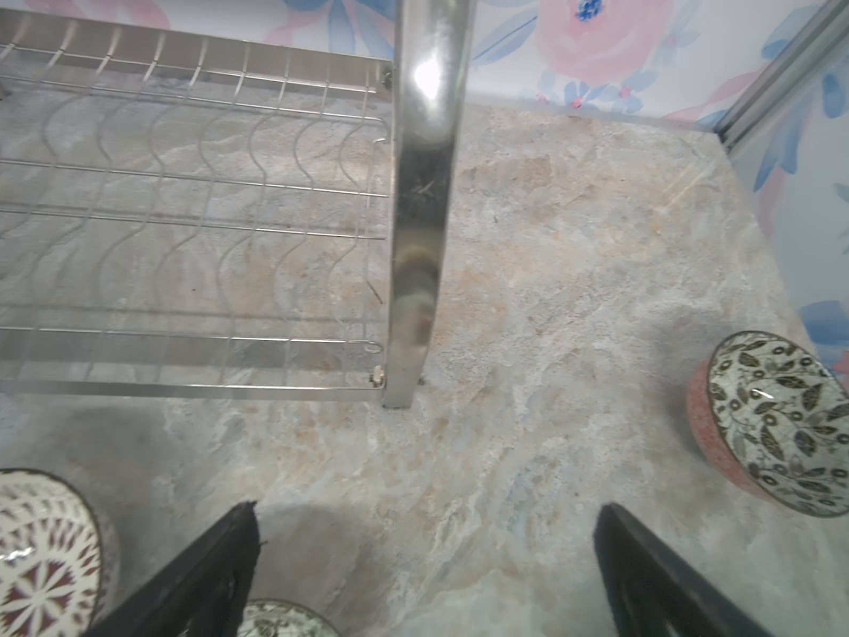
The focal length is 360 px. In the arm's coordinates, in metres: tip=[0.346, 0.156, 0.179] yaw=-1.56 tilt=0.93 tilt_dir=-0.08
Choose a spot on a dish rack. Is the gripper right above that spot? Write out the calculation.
Dish rack: pixel (198, 193)
Where the gripper would land: (394, 514)
Error right in the image ≈ -0.185 m
Error up in the image ≈ 0.244 m
Image right, in the arm's axes = (cos(yaw), sin(yaw)) = (cos(-1.56), sin(-1.56)) = (0.011, -1.000)
Image up, in the arm's axes = (-sin(yaw), cos(yaw)) = (1.000, 0.011)
Move = error right * image right + error up * image up = -0.185 * (0.011, -1.000) + 0.244 * (1.000, 0.011) = (0.242, 0.188) m
Goal = tip + move = (0.346, 0.156) + (0.242, 0.188) = (0.588, 0.344) m
Distance to move = sqrt(0.242^2 + 0.188^2) = 0.306 m
Lined up (within 0.02 m)? 0.306 >= 0.02, so no
